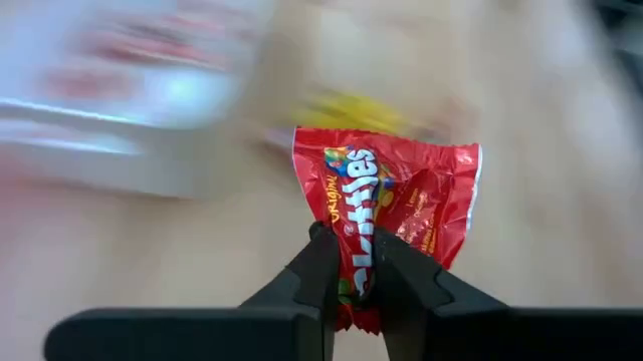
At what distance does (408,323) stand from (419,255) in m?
0.02

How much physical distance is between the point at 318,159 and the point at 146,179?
133mm

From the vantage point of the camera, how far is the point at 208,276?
17.6 centimetres

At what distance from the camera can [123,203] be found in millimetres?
187

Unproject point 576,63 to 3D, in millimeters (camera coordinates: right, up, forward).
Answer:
(259, 123, 331)

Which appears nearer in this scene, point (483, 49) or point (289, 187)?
point (289, 187)

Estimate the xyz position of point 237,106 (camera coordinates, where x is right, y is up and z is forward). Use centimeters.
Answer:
(-6.3, 5.6, 23.6)

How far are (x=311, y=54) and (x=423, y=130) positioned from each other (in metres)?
0.11

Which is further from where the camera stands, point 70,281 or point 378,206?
point 70,281

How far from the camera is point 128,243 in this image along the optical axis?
17.7cm

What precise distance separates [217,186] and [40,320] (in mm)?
106

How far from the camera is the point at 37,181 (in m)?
0.18

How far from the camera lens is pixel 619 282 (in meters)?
0.21

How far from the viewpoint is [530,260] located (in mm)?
211

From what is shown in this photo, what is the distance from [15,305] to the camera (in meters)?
0.15

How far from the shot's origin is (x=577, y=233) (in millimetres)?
227

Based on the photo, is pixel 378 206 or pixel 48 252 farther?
pixel 48 252

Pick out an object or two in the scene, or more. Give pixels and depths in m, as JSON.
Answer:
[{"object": "red packet", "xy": [402, 212], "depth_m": 0.104}]
